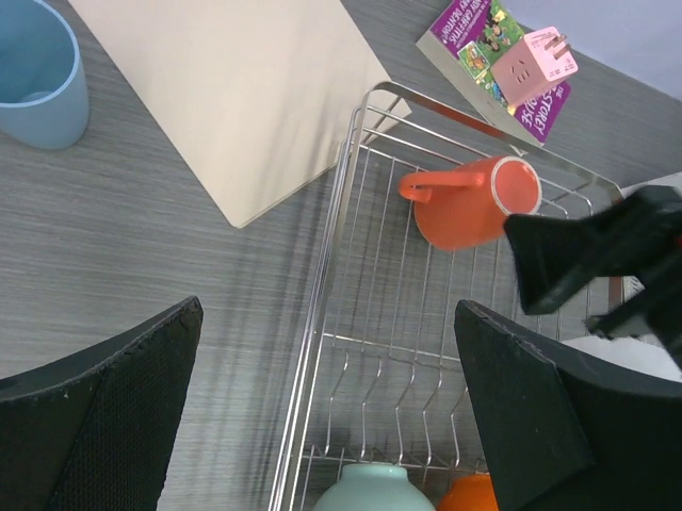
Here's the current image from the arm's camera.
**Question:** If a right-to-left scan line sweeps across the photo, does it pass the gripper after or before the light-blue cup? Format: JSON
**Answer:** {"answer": "before"}

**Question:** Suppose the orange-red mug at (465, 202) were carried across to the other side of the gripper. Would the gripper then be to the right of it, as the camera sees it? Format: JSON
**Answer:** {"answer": "yes"}

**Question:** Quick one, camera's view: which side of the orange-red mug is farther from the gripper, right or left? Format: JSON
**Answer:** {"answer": "right"}

